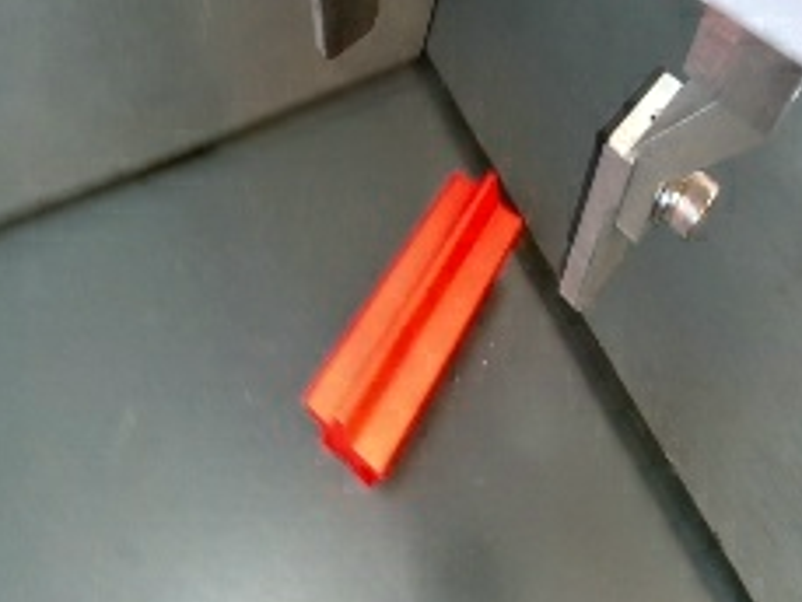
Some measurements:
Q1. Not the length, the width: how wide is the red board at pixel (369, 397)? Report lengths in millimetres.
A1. About 35 mm across.

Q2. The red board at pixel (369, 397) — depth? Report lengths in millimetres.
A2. Somewhere near 190 mm.

